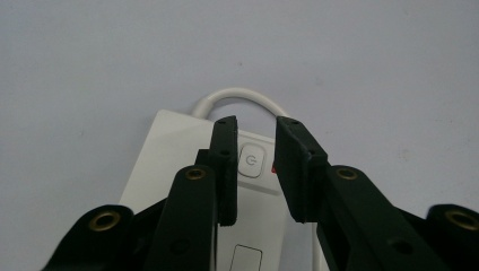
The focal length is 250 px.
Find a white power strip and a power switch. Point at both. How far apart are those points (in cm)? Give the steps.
White power strip: at (250, 241), depth ≈ 12.2 cm
Power switch: at (252, 156), depth ≈ 13.7 cm
Difference across the image ≈ 4.1 cm
Depth difference = 13.7 − 12.2 = 1.5 cm
Total distance = √(difference across the image² + depth difference²) = √(4.1² + 1.5²) = 4.4 cm
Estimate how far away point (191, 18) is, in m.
0.207
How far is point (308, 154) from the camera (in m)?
0.079
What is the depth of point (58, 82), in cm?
17.1
